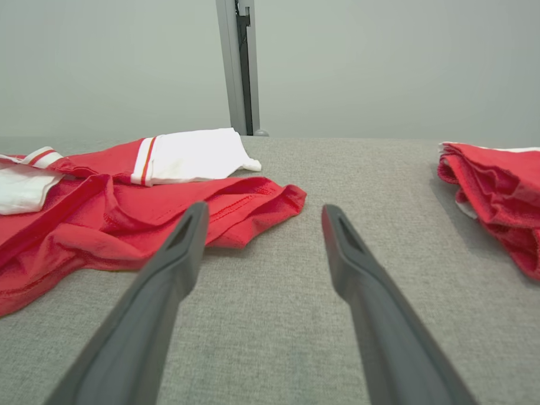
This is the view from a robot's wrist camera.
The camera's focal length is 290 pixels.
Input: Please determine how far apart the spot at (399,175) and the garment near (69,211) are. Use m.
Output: About 0.291 m, straight-line.
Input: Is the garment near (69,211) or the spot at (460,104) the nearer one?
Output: The garment near (69,211) is the nearer one.
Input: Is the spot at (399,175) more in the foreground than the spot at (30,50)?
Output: Yes
